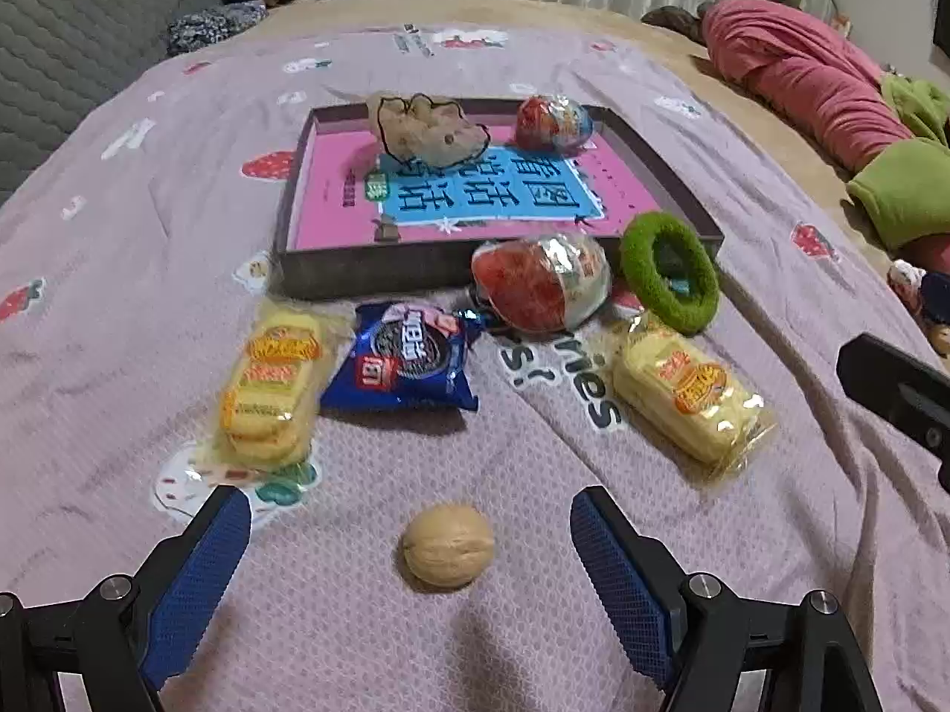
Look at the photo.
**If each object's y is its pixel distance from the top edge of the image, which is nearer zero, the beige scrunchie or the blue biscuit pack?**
The beige scrunchie.

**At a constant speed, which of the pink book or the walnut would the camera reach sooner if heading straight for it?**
The walnut.

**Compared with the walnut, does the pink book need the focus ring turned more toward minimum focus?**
No.

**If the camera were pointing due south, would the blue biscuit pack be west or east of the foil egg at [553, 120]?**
East.

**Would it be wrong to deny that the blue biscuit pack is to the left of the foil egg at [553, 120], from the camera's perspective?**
Yes.

